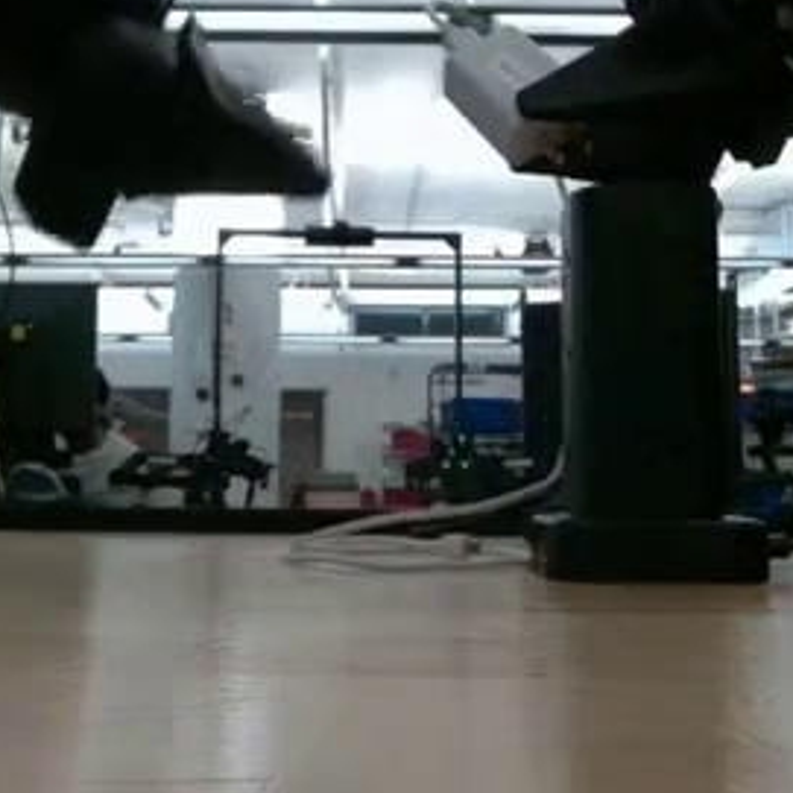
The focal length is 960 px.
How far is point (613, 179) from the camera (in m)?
0.38
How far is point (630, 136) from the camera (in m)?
0.38
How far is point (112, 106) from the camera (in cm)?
26.0
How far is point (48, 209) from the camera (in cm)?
27.1
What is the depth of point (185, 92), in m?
0.33
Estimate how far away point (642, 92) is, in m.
0.35
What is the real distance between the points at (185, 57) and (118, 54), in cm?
5.7
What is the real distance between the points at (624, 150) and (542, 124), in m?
0.04
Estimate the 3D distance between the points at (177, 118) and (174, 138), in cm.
0.7
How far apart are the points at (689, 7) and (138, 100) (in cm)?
20.6
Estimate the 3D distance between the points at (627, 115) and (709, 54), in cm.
3.4
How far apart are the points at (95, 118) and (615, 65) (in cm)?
19.9
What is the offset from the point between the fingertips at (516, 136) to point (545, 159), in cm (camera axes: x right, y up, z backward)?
1.2, -0.8, -0.3
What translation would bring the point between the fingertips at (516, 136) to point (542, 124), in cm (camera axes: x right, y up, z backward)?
0.8, 0.1, 1.4
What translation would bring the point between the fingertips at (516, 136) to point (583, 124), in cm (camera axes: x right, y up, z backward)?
2.3, 0.1, 1.4
